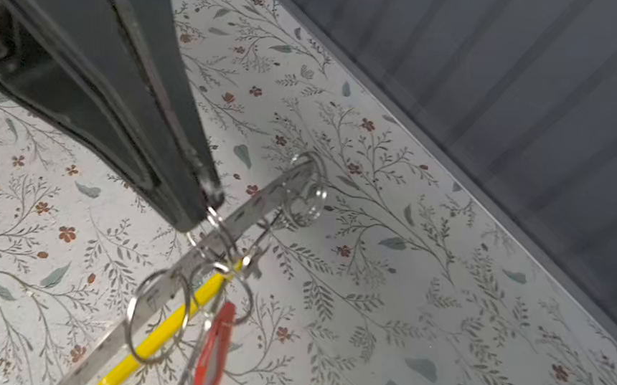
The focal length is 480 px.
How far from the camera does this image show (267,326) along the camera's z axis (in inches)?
17.92

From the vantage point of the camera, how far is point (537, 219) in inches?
26.02

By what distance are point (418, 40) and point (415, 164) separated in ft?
0.50

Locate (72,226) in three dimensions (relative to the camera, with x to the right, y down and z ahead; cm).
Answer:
(-22.4, 3.2, 42.0)

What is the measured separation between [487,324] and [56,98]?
519 mm

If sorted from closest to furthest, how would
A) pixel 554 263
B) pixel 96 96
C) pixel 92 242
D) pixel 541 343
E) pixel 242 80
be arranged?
1. pixel 96 96
2. pixel 92 242
3. pixel 541 343
4. pixel 242 80
5. pixel 554 263

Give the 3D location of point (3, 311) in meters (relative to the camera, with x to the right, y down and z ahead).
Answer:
(-0.254, 0.096, 0.360)

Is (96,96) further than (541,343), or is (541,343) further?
(541,343)

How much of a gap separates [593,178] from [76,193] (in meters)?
0.54

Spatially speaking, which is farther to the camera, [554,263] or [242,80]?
[554,263]

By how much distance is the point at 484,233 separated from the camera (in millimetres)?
623

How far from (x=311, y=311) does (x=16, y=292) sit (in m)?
0.27

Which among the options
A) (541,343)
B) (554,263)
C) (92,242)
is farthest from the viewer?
(554,263)

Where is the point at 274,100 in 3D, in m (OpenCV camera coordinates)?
(-0.048, -0.109, 0.611)

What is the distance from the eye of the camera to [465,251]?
0.60 m

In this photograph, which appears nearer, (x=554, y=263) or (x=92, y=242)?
(x=92, y=242)

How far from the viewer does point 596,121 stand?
22.73 inches

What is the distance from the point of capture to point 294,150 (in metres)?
0.58

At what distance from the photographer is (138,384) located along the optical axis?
15.02 inches

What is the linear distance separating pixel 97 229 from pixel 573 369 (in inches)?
18.81

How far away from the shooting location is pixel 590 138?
0.59 meters

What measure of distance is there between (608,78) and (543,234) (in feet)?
0.60

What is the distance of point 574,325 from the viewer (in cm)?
60.0
